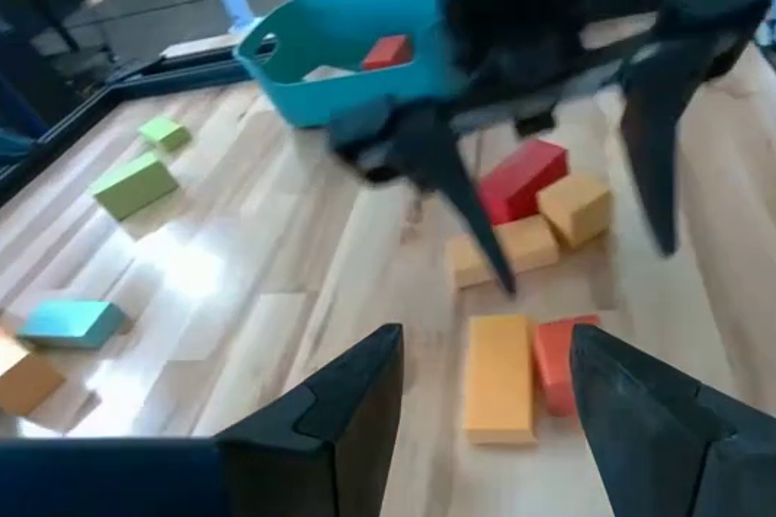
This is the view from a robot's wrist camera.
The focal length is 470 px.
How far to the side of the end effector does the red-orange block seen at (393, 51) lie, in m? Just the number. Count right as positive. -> -0.066
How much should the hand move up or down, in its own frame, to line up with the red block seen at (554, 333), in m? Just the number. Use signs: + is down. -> 0.043
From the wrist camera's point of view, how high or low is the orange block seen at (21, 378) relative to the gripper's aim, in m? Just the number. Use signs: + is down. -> 0.100
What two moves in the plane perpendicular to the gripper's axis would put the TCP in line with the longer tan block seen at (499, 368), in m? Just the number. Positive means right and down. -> 0.013, 0.063
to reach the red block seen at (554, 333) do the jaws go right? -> yep
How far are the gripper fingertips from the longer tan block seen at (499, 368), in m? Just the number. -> 0.112
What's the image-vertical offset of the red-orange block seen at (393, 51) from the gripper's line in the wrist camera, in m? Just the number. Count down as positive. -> -0.095
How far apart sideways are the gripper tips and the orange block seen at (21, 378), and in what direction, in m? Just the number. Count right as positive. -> -0.262
